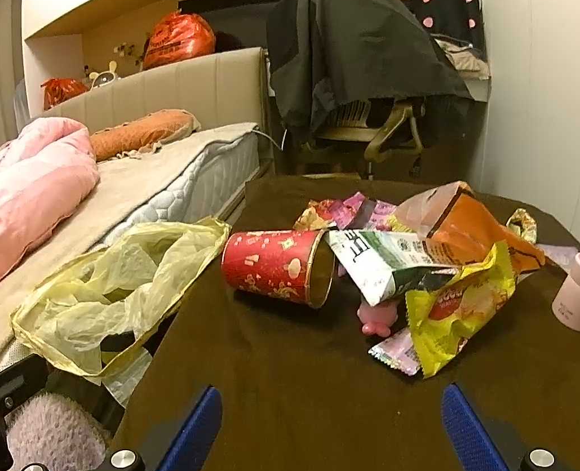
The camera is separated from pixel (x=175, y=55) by 55.2 inches.
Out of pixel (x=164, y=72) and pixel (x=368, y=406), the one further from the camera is pixel (x=164, y=72).
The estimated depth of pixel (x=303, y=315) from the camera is 11.4 inches.
